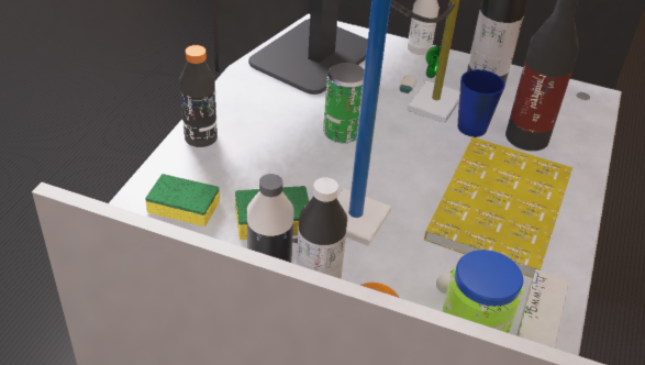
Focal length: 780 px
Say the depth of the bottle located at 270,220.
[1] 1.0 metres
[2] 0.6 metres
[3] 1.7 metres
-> 1
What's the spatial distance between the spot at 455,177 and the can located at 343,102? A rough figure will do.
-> 0.2 metres
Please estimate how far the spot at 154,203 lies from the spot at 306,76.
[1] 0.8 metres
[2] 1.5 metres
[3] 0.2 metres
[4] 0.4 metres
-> 4
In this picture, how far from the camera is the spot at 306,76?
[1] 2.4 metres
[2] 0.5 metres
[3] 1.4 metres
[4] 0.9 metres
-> 3
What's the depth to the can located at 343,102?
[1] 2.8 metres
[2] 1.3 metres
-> 2
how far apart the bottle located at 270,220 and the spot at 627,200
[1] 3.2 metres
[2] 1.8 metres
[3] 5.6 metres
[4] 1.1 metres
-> 2
